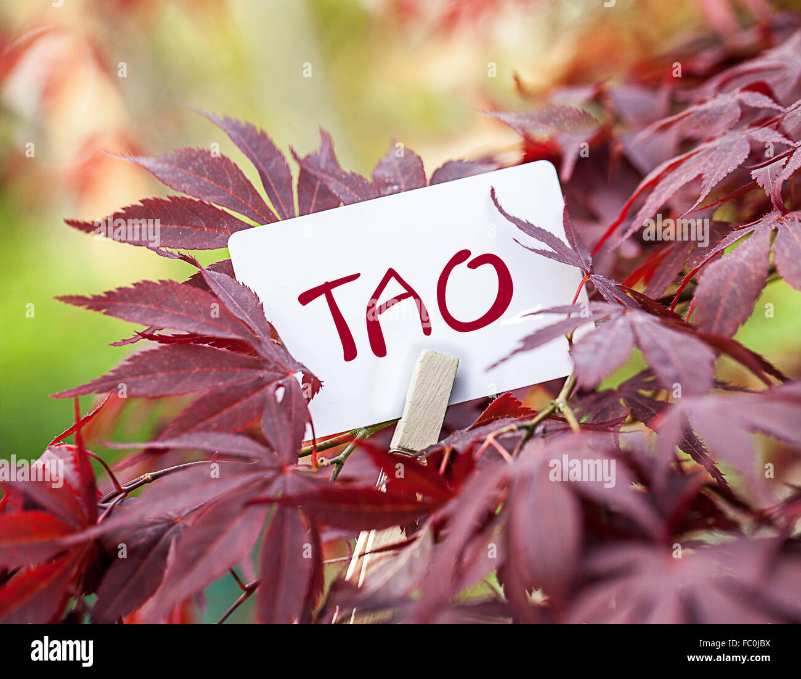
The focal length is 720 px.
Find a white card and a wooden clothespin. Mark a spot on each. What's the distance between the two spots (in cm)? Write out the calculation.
White card: pixel (421, 266), depth ≈ 18.4 cm
Wooden clothespin: pixel (405, 443), depth ≈ 17.0 cm
Difference across the image ≈ 4.3 cm
Depth difference = 18.4 − 17.0 = 1.4 cm
Straight-line distance = √(difference across the image² + depth difference²) = √(4.3² + 1.4²) = 4.5 cm
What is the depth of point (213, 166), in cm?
18.2
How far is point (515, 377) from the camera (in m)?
0.186
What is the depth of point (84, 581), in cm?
14.2
